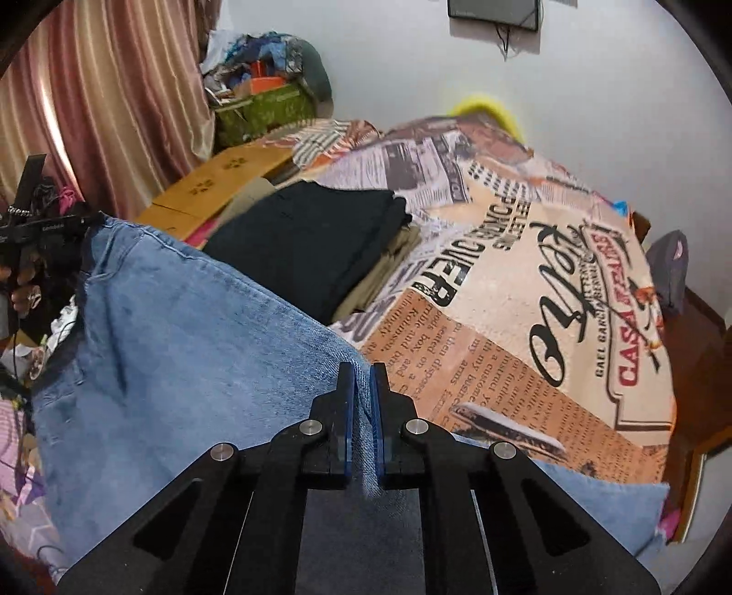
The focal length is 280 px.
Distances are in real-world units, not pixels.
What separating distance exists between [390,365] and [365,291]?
8.9 cm

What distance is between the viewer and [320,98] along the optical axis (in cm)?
135.1

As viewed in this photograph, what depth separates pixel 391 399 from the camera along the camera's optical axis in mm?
89

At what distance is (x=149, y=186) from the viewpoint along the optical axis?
3.856 ft

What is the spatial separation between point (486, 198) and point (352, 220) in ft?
0.884

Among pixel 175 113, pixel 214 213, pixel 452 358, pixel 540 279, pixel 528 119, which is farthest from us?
pixel 175 113

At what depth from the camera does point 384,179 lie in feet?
1.625

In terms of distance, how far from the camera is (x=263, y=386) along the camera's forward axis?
0.445 ft

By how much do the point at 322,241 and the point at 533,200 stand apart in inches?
15.10

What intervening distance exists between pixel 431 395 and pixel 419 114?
149.6 centimetres

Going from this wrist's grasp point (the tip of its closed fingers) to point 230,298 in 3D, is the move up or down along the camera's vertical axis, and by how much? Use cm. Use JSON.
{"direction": "up", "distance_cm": 4.0}

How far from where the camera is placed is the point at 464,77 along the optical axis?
3.099 ft

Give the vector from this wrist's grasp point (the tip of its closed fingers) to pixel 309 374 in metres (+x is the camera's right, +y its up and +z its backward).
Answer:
(-0.026, 0.001, -0.010)

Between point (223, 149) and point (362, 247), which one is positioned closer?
point (362, 247)

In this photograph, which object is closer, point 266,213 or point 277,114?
point 266,213

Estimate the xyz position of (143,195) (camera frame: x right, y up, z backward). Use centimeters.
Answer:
(-120.6, 61.2, -116.4)

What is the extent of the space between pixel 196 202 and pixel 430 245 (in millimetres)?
611

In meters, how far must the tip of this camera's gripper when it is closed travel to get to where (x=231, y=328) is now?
0.083

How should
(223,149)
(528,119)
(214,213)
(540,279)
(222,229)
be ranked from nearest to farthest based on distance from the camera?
1. (540,279)
2. (222,229)
3. (214,213)
4. (528,119)
5. (223,149)

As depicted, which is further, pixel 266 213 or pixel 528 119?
pixel 528 119

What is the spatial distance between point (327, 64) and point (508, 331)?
5.678 feet

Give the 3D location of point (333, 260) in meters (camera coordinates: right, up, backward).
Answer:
(-0.026, 0.046, -0.299)

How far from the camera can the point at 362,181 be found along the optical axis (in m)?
0.501

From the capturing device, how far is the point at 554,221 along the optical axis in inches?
14.16

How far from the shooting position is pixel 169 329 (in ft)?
0.494

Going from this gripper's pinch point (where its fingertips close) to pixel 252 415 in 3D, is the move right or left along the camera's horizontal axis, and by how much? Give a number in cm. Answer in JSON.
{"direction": "left", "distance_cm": 5.3}

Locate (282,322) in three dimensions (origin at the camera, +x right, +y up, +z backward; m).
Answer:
(-0.043, -0.011, -0.158)
